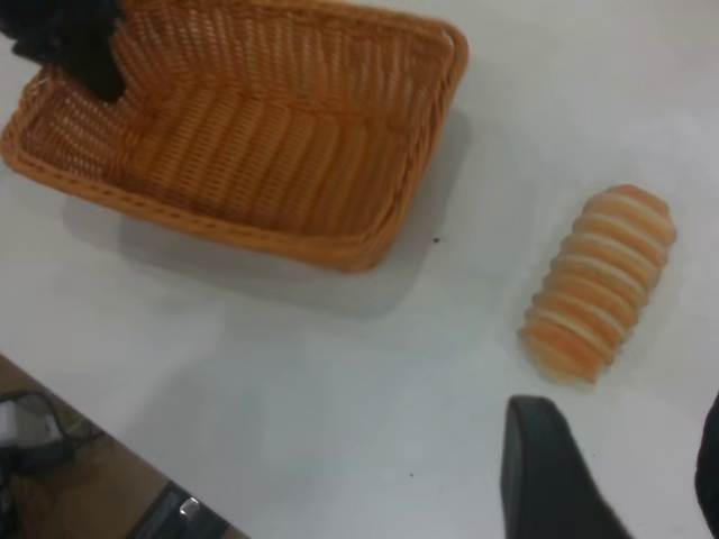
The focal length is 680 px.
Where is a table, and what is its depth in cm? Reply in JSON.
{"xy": [338, 371], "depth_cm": 47.0}
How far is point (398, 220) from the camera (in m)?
0.419
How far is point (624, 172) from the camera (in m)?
0.515
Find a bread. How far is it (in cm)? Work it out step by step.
Pixel: (598, 282)
Opposite edges: (553, 260), (644, 308)
Span in pixels = √((644 - 553)² + (308 - 260)²) = 103 px
Physical span ≈ 6.3 cm
Depth = focal length · physical span / span in pixels = 680 · 6.3 / 103 = 41.6 cm
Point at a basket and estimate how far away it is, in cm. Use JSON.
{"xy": [258, 122], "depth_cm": 57.2}
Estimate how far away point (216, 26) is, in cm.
54.3
